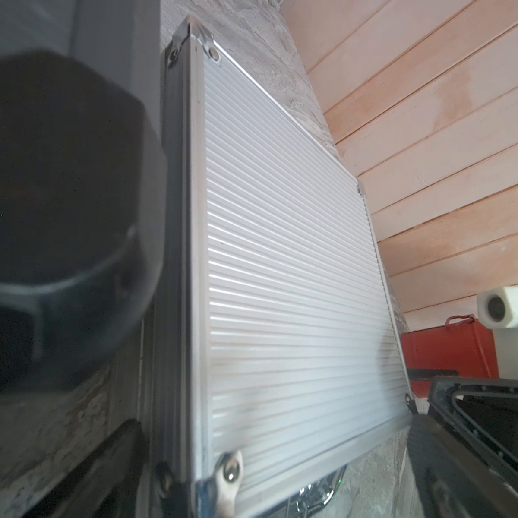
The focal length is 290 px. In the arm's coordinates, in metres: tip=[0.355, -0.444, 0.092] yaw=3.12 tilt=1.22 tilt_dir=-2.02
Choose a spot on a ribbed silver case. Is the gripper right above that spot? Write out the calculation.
Ribbed silver case: pixel (280, 378)
Where the gripper would land: (252, 431)
Offset right in the picture ≈ 0.015 m
Offset up in the picture ≈ 0.018 m
Picture right, in the arm's axes = (cos(yaw), sin(yaw)) = (cos(3.12), sin(3.12)) = (-1.000, 0.022)
Picture up, in the arm's axes = (-sin(yaw), cos(yaw)) = (-0.022, -1.000)
Move = offset right × picture right + offset up × picture up = 0.015 × (-1.000, 0.022) + 0.018 × (-0.022, -1.000) = (-0.015, -0.018) m
Target = tip + move = (0.355, -0.444) + (-0.015, -0.018) = (0.340, -0.462) m
Length of the move = √((-0.015)² + (-0.018)²) = 0.023 m
Lined up (within 0.02 m)? 0.023 ≥ 0.02, so no
